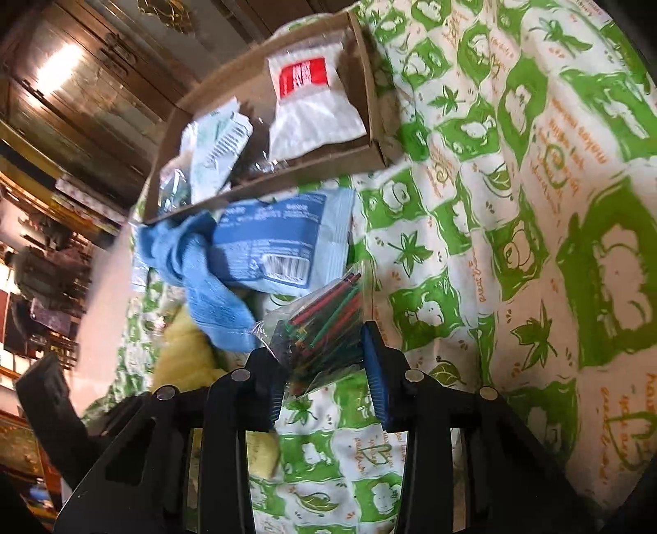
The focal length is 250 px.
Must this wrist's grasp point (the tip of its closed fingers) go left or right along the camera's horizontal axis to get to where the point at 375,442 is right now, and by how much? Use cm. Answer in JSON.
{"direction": "right", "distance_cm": 2.6}

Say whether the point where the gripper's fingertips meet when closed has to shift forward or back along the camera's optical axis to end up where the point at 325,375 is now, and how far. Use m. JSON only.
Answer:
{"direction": "back", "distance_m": 0.025}

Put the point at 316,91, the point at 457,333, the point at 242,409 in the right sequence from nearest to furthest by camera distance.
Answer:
the point at 242,409 < the point at 457,333 < the point at 316,91

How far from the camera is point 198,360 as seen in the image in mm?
156

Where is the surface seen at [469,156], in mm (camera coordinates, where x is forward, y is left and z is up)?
(116, -81, 63)

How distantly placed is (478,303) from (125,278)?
84.10 inches

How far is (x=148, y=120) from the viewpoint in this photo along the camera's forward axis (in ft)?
3.353

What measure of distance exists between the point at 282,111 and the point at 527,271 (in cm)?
18.4

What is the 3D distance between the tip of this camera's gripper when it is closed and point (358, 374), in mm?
31

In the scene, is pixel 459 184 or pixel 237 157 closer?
pixel 459 184

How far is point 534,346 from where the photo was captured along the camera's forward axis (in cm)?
7.5

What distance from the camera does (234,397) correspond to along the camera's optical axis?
0.066 metres

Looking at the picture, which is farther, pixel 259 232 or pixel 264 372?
pixel 259 232

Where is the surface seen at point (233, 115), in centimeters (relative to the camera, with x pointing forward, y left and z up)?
(21.8, 9.8, 16.2)

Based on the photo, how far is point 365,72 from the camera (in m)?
0.141

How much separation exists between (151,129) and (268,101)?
4.842 feet

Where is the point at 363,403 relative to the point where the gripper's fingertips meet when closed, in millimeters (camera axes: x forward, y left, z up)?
(0, -20, -41)

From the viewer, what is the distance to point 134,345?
0.232 meters

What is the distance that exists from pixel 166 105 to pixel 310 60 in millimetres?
1340

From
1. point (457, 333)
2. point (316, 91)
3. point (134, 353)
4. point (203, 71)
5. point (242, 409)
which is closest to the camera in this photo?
point (242, 409)

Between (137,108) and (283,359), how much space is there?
1643 mm

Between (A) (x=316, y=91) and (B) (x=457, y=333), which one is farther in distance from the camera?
(A) (x=316, y=91)

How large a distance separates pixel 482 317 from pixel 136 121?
5.822 ft

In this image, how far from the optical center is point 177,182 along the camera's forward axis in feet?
0.830

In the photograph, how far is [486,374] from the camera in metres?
0.097

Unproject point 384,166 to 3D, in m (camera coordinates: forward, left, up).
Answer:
(0.168, -0.042, 0.073)

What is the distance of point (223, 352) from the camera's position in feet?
0.594
